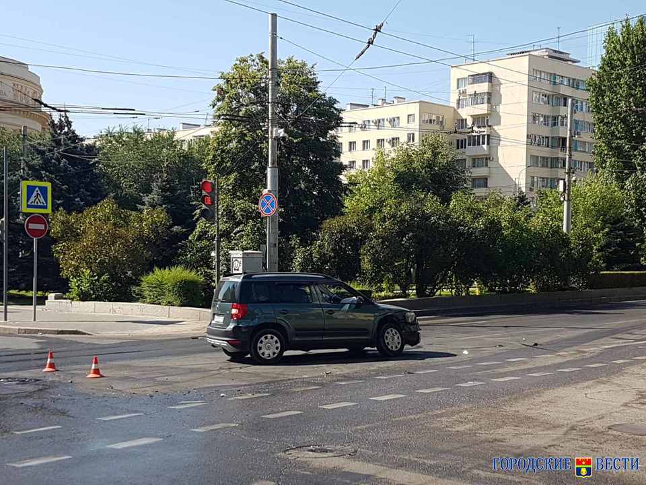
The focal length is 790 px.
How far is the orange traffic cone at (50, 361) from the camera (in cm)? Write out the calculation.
Opposite edges: (49, 350), (54, 372)
Real size: about 39.7 cm
Size in pixels = sqrt((54 - 49)^2 + (372 - 350)^2) = 23 px
Depth = focal length * real size / size in pixels = 790 * 39.7 / 23 = 1363.6 cm
